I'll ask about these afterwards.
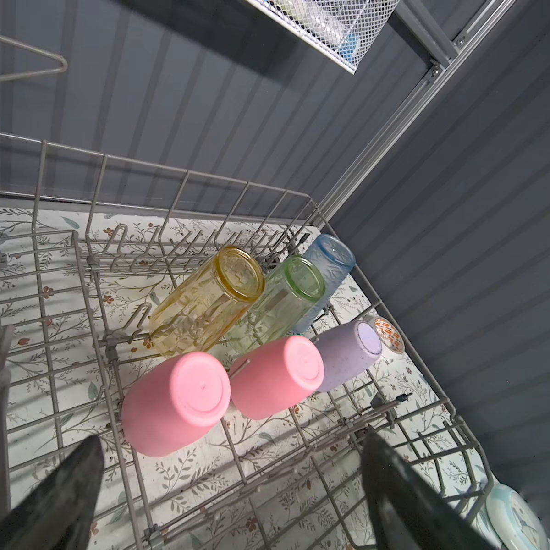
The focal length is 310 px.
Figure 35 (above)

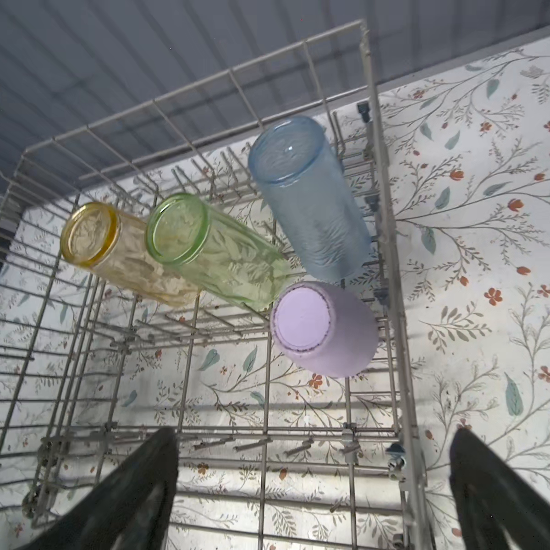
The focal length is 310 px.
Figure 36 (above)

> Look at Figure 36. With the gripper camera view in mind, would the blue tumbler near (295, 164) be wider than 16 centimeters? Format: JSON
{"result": false}
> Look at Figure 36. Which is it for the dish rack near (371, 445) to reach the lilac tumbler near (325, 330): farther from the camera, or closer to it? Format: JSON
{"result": "closer"}
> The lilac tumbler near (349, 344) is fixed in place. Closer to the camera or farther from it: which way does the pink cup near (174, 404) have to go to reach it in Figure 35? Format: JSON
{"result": "farther"}
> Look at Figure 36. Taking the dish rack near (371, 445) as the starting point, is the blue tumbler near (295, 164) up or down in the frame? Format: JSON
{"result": "up"}
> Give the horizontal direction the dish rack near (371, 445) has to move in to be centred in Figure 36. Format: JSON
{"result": "left"}
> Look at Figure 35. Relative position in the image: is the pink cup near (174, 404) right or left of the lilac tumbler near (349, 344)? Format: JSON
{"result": "left"}
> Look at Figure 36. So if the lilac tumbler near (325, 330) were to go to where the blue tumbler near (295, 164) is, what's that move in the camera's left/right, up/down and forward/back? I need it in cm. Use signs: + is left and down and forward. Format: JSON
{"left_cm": 2.2, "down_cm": -11.2, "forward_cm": 1.6}
